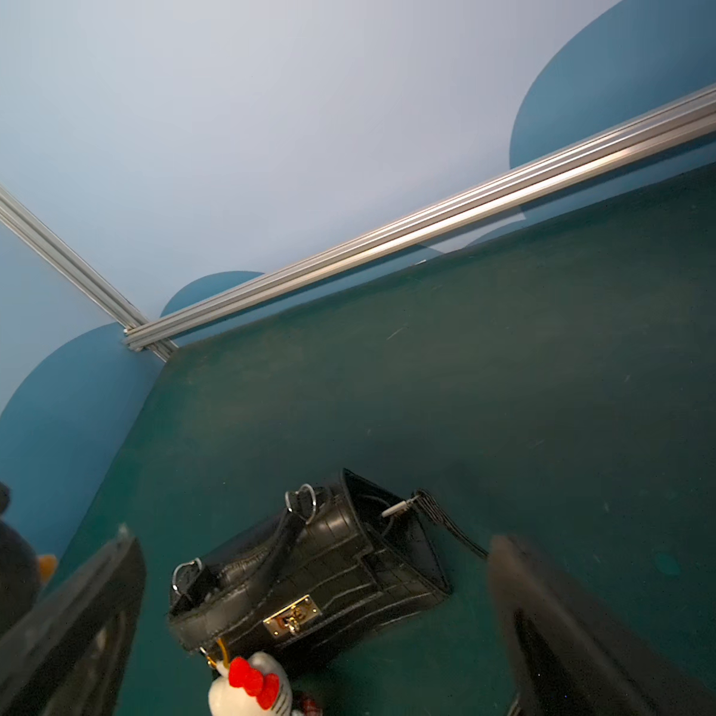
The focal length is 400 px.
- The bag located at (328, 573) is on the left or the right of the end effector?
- Right.
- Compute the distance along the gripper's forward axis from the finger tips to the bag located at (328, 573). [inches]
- Estimated 5.0 inches.
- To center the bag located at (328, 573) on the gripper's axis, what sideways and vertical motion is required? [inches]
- Shift 0.6 inches right and 7.1 inches down.
